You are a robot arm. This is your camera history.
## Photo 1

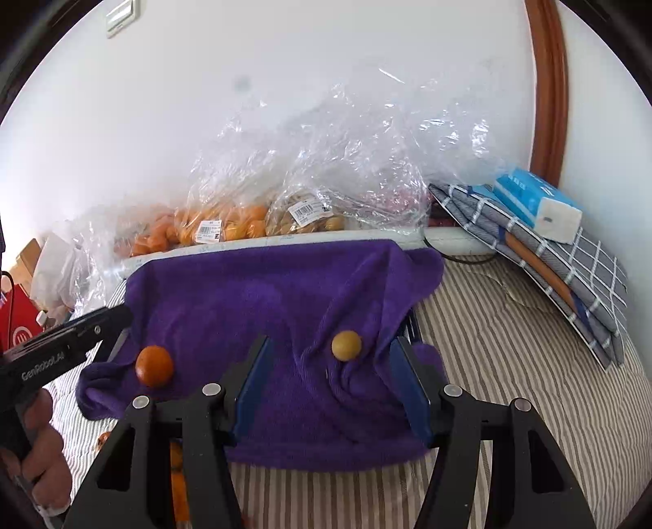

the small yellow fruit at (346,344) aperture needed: 2.5 cm
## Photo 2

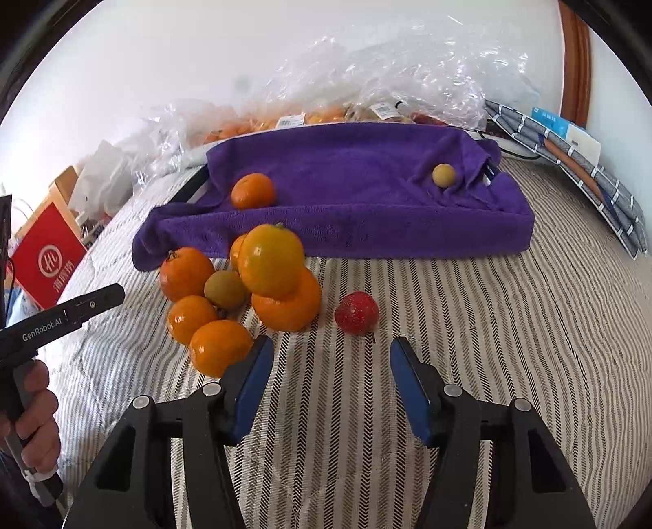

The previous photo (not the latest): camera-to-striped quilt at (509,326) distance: 20.3 cm
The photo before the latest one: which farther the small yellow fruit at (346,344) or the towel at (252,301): the towel
